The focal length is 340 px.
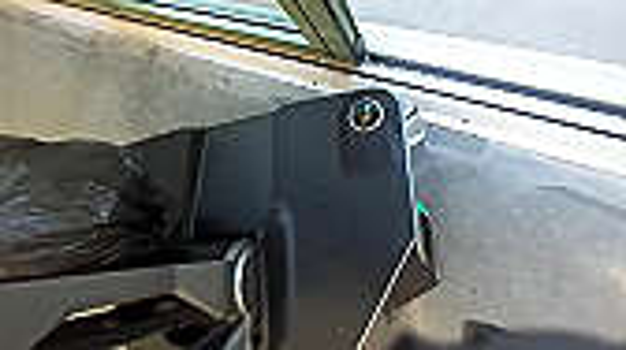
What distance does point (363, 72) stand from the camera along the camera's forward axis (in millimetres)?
824

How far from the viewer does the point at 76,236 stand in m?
0.429

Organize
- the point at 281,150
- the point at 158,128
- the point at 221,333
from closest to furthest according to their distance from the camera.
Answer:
the point at 221,333
the point at 281,150
the point at 158,128

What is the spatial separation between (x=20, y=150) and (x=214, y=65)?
63.2 cm

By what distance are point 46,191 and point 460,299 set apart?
741 millimetres

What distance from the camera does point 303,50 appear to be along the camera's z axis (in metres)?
0.880

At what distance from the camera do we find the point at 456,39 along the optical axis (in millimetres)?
722

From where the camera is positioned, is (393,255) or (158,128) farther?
(158,128)

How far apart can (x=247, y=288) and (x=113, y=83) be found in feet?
3.500

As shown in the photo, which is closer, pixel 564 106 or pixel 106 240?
pixel 106 240

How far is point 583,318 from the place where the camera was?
0.620m

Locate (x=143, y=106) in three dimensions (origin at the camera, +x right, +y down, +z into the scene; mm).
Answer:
(-561, -230, 1122)

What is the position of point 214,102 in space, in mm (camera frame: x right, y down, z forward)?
(-291, -217, 1003)

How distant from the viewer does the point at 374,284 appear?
47.9cm

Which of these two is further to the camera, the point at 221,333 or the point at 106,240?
the point at 106,240

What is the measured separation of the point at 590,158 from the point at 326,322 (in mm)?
584

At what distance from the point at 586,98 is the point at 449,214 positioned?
0.339 metres

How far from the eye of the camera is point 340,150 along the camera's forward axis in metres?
0.534

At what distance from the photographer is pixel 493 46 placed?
0.698 meters

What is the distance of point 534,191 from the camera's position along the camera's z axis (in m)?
0.675

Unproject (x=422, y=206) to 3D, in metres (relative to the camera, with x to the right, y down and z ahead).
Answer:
(0.170, 0.049, 0.516)

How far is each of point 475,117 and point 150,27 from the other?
109.2 centimetres

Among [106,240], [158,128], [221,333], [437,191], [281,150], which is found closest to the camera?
[221,333]
